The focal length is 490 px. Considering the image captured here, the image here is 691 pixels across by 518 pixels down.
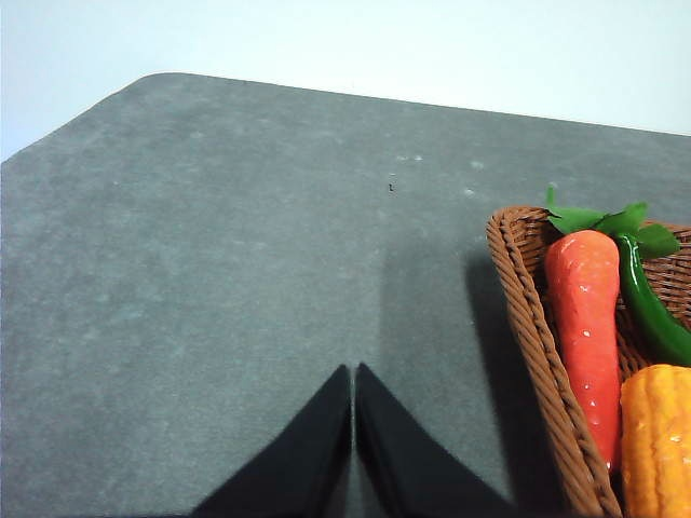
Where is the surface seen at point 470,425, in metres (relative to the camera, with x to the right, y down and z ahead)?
(0.058, 0.088, 0.260)

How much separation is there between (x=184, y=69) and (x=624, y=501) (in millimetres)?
731

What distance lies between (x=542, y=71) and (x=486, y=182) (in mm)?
279

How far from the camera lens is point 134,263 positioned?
1.114ft

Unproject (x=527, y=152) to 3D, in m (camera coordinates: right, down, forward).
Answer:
(0.206, -0.130, 0.605)

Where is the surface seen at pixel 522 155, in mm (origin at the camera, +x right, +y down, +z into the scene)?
(196, -123, 592)

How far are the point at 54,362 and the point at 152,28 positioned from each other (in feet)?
1.893

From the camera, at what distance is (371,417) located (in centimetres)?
9.7

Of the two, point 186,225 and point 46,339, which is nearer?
point 46,339

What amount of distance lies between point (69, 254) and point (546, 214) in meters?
0.324

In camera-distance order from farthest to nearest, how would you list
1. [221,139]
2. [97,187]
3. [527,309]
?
[221,139], [97,187], [527,309]

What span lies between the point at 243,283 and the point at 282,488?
27.3 cm

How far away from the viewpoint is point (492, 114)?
723 millimetres

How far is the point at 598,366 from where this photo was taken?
0.799 ft

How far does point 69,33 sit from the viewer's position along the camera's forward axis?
693 millimetres

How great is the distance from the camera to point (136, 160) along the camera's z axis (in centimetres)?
46.9

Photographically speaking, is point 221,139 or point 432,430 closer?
point 432,430

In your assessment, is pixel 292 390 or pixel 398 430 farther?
pixel 292 390

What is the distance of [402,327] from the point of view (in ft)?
1.041

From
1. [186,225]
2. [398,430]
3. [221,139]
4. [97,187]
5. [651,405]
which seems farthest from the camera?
[221,139]

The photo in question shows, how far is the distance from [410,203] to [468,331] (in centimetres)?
17.5

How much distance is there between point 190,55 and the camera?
70.3 centimetres

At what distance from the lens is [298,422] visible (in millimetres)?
95
